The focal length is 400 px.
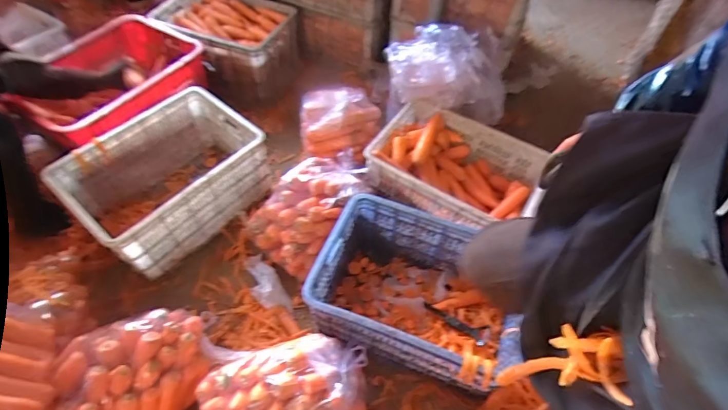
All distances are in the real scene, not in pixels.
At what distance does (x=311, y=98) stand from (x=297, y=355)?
36.36 inches

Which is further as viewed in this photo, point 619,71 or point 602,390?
point 619,71

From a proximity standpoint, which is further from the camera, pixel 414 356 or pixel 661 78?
pixel 414 356

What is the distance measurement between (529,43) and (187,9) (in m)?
1.87

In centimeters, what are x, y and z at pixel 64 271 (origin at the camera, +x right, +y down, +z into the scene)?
(-82.8, 18.3, 109.7)

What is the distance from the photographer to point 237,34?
2047mm

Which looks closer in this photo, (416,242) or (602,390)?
(602,390)

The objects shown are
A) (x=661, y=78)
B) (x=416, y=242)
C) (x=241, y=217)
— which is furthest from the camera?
(x=241, y=217)

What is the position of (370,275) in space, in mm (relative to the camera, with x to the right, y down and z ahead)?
(21, 231, 1309)

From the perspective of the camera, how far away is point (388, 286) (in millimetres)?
1279

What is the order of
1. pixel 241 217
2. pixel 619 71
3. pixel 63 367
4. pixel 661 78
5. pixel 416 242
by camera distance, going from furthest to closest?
pixel 619 71 → pixel 241 217 → pixel 416 242 → pixel 63 367 → pixel 661 78

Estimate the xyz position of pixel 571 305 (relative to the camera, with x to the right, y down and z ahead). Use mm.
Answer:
(265, 128, 507)

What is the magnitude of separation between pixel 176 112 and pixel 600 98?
2.07 m

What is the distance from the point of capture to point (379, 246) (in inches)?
52.81

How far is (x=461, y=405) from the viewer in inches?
42.76

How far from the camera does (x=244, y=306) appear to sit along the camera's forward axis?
124.8 centimetres

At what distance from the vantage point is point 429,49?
1.39m

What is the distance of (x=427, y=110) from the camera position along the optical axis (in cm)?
154.3

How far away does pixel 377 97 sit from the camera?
81.05 inches

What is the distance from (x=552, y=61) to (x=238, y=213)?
6.241 ft

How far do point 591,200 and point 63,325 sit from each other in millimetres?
1196

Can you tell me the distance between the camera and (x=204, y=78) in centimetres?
186.0

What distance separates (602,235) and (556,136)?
170.8cm
